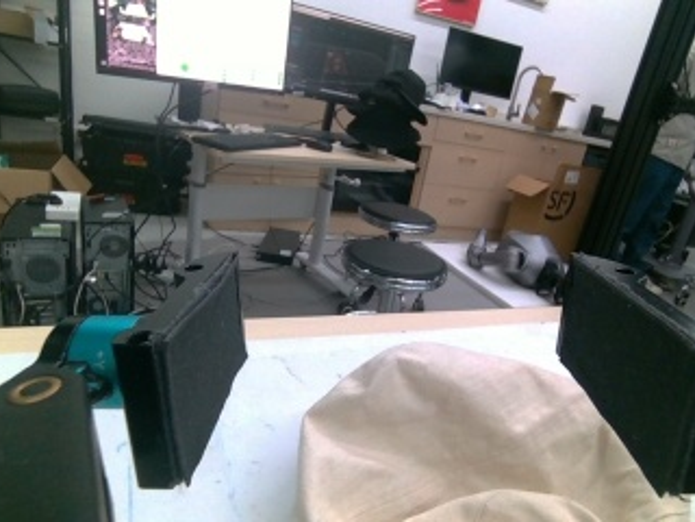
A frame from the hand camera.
In this photo, of the surface at (376,131) and the surface at (140,129), the more distant one is the surface at (140,129).
The camera is separated from the surface at (239,51) by 165 cm.
From the surface at (239,51) to the surface at (161,183) it is 117 cm.
Looking at the surface at (161,183) and the surface at (20,249), the one further back is the surface at (161,183).
